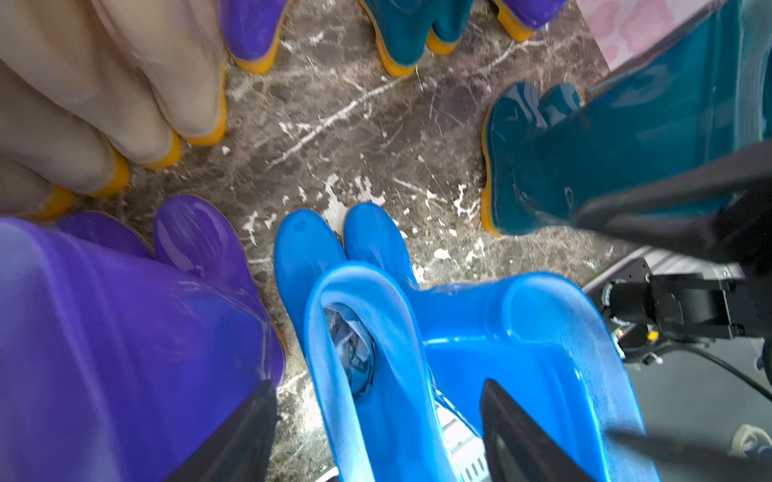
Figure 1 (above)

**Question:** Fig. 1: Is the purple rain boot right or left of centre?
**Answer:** left

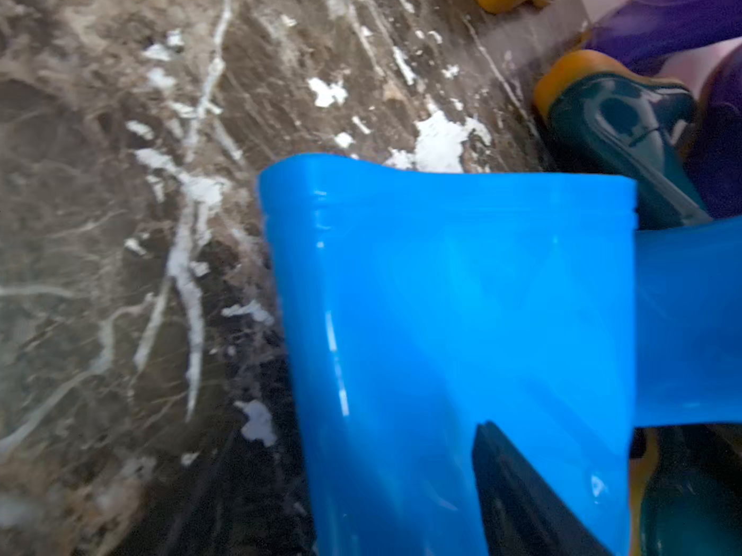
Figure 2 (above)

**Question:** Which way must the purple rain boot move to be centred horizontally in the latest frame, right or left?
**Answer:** left

